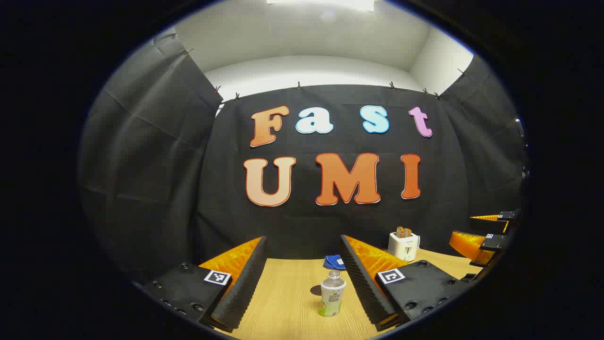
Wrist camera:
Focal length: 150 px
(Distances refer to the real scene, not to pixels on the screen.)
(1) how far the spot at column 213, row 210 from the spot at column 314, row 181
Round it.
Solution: around 66cm
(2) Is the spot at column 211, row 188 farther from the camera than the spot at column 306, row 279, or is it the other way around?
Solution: the spot at column 211, row 188
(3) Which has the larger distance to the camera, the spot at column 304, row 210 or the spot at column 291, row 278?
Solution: the spot at column 304, row 210
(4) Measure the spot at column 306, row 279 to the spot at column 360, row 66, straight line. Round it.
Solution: around 196cm
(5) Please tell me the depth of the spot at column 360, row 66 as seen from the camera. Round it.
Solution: around 110cm
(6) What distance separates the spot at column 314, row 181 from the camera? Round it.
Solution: around 80cm
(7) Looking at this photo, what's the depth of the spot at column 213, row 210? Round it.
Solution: around 81cm
